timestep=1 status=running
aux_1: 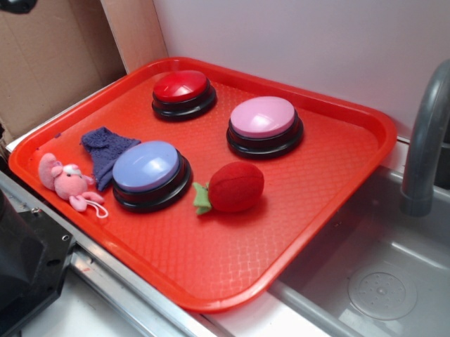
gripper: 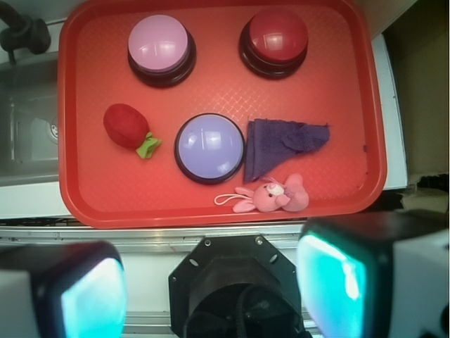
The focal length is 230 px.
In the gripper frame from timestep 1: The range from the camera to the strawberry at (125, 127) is 0.256 metres.
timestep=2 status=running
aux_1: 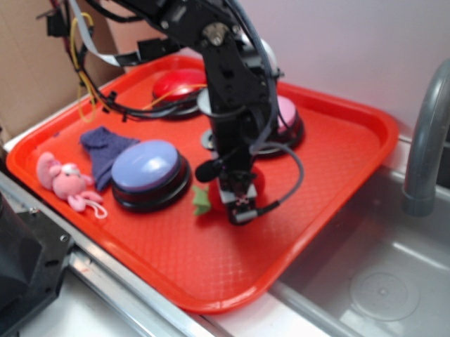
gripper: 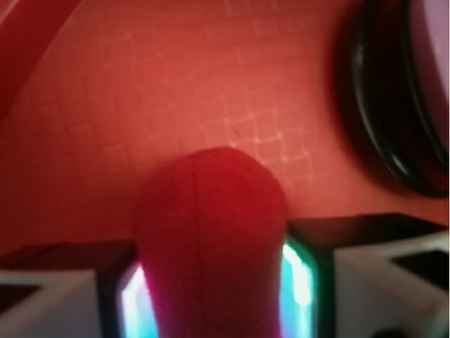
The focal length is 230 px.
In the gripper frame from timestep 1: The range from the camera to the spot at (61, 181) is 0.279 metres.
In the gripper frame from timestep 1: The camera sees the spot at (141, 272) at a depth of 0.286 metres.
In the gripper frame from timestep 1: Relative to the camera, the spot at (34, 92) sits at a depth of 0.304 metres.
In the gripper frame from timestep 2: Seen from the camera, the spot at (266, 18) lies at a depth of 0.079 metres.
